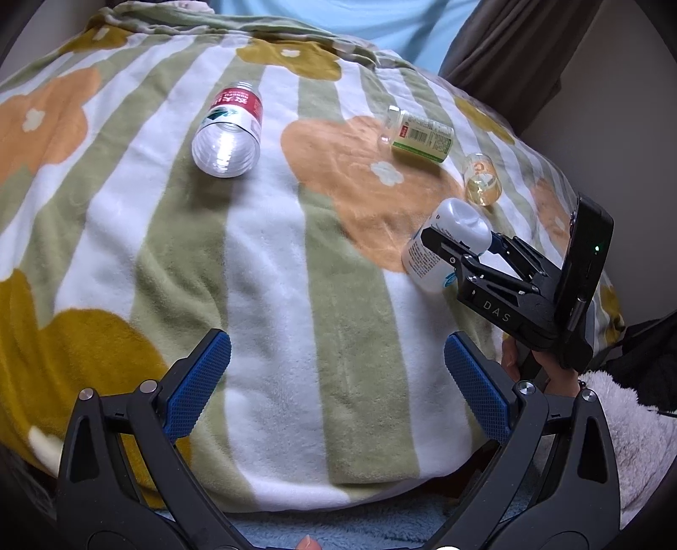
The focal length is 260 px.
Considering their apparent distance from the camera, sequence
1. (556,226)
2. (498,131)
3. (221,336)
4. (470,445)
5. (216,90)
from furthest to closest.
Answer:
(498,131)
(556,226)
(216,90)
(470,445)
(221,336)

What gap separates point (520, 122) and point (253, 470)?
1659 millimetres

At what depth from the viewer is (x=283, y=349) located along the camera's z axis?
16.8cm

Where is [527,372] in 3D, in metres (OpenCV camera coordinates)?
(0.166, 0.097, 0.169)

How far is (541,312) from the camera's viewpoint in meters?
0.136

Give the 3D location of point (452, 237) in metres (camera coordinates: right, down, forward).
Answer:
(0.091, -0.019, 0.196)

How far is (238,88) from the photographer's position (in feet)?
0.726

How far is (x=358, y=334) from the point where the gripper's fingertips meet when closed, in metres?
0.069

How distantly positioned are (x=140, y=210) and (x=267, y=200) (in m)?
0.118

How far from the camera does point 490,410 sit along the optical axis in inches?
2.57

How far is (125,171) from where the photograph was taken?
0.600 ft

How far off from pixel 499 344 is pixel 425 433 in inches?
5.56

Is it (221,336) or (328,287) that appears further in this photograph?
(328,287)

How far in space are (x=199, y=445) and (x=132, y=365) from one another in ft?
0.213

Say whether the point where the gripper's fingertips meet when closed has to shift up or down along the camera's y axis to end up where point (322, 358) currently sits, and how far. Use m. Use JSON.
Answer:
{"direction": "down", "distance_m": 0.033}

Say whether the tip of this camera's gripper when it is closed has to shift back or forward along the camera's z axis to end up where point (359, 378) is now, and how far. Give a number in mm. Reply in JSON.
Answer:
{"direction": "forward", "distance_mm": 48}

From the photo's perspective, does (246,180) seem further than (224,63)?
No

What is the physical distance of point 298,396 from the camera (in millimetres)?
158

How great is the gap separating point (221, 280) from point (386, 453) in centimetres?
18.2

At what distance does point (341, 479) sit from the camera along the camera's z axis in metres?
0.142

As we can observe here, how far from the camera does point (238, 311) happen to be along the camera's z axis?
16.9cm

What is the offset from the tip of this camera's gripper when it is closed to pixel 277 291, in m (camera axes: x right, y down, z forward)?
(-0.044, -0.013, 0.055)

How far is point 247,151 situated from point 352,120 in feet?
0.756

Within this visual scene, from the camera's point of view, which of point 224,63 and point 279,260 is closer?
point 279,260

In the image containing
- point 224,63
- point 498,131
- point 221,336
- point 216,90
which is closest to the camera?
point 221,336

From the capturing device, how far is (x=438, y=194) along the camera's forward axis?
0.335 m

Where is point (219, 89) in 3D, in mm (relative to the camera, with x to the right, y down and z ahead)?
(-178, -258, 300)
